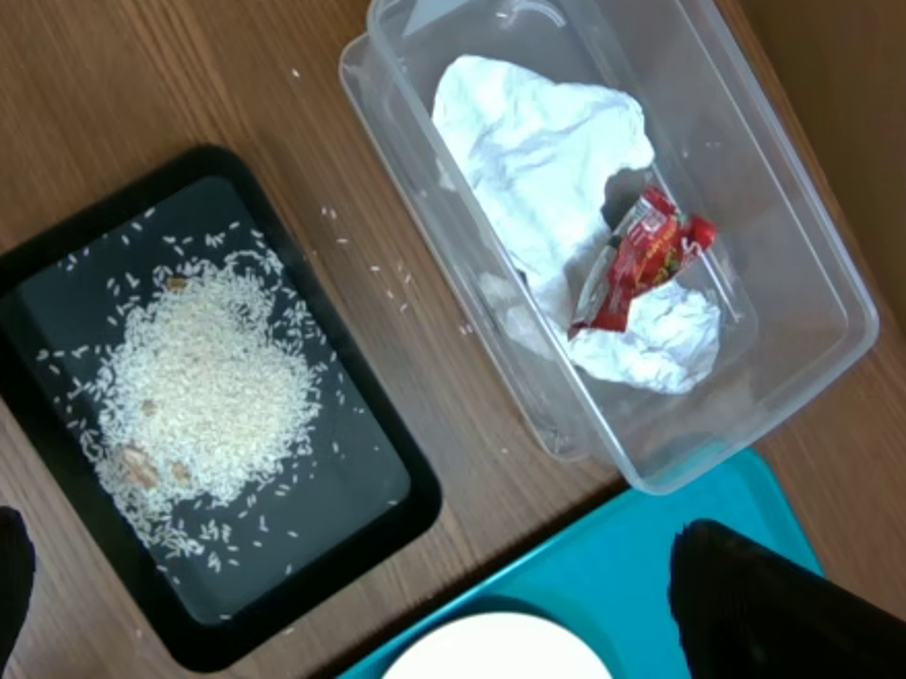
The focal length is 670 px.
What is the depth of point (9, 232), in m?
0.408
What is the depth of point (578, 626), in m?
0.466
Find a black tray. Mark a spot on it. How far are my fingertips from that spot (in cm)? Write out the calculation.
Where the fingertips would meet: pixel (350, 548), depth ≈ 9.5 cm
Black tray: pixel (34, 300), depth ≈ 40.8 cm
Ahead = object depth - fingertip depth = 40.8 - 9.5 = 31.3 cm
Right of the fingertips ≈ -19.7 cm
Down from the fingertips ≈ -4.0 cm
Straight-line distance = sqrt(ahead^2 + right^2 + down^2) = sqrt(31.3^2 + (-19.7)^2 + (-4.0)^2) = 37.2 cm
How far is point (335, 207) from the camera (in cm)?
44.4
